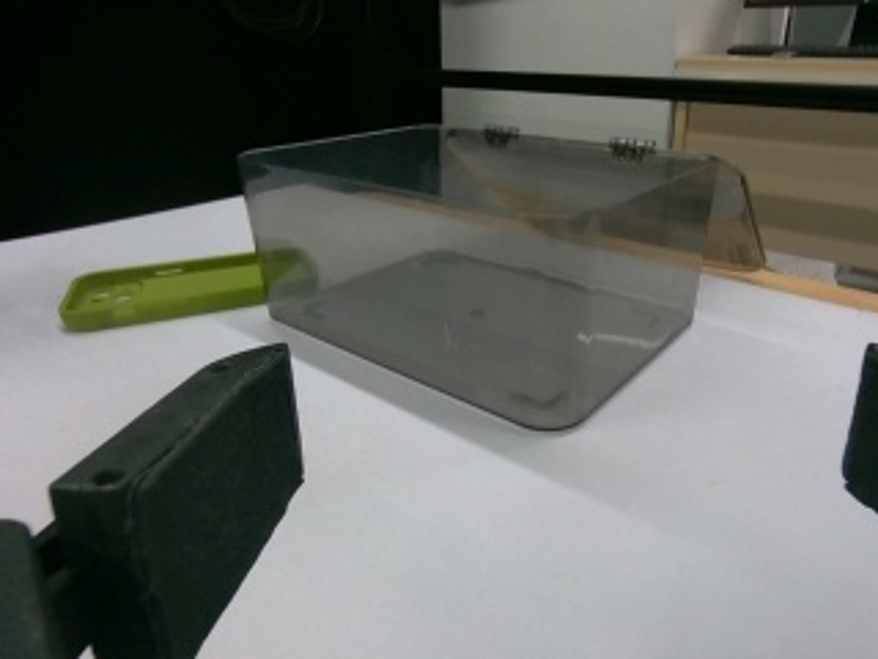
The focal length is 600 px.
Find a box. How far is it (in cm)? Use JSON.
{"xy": [500, 248], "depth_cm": 23.6}
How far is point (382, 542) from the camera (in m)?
0.205
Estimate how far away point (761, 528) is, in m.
0.210
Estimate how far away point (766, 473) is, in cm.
23.8
